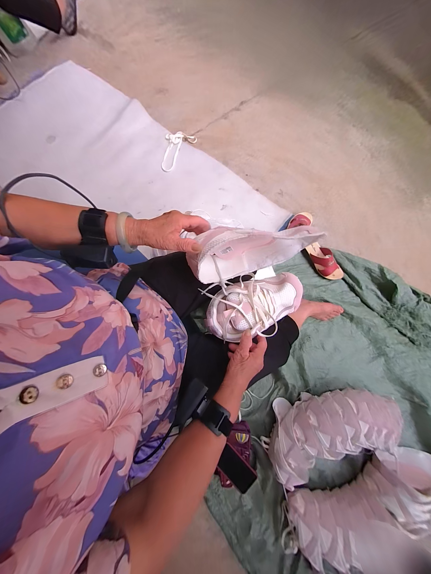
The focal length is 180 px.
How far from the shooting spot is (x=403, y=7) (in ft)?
3.85

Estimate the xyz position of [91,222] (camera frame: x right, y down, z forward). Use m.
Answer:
(-0.186, -0.097, 0.273)

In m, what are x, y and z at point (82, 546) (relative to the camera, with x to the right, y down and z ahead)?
(-0.108, 0.212, 0.148)

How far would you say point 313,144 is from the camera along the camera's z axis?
94.3cm

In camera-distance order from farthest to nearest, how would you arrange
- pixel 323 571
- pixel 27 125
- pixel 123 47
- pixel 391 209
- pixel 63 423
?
pixel 123 47
pixel 27 125
pixel 391 209
pixel 323 571
pixel 63 423

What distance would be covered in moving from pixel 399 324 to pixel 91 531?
103.1cm

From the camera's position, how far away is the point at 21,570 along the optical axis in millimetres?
118

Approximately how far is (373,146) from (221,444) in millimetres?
1447

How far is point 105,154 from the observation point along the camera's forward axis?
948mm

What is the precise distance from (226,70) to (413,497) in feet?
6.55

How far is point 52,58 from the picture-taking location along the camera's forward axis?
1.06m

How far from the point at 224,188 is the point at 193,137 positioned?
336 mm

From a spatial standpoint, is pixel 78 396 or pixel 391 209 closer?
pixel 78 396

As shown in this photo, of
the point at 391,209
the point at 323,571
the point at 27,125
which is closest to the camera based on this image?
the point at 323,571

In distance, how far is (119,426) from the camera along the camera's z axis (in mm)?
195

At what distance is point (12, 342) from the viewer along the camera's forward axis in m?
0.15

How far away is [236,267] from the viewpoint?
410 millimetres

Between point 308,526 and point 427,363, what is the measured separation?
0.73 meters

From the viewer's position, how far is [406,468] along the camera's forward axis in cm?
61.1

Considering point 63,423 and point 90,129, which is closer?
point 63,423

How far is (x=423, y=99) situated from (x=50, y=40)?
211.1 cm

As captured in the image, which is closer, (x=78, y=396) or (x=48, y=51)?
(x=78, y=396)

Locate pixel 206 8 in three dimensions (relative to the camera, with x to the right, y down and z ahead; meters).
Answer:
(-0.057, -1.710, 1.121)
